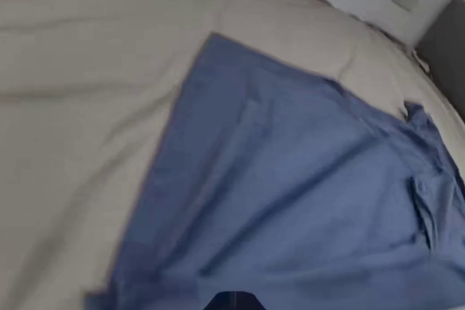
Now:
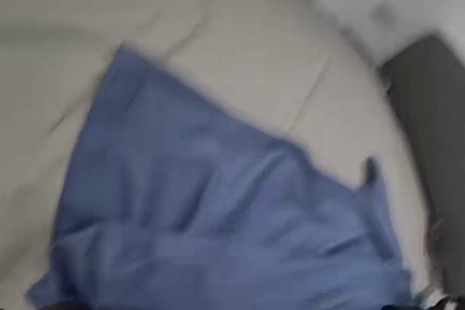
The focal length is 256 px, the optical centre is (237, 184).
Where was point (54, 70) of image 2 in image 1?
[103, 109]
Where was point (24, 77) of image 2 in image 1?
[81, 117]
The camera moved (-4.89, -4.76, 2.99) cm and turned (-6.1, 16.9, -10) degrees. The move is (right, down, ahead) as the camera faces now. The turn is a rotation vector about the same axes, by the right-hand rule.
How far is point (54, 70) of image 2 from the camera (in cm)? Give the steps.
Same point in image 1: (103, 109)
Lens distortion: too large to triangulate
Estimated depth ≈ 17.4 cm
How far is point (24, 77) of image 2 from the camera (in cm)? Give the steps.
Same point in image 1: (81, 117)
Lens distortion: too large to triangulate
Estimated depth ≈ 15.4 cm
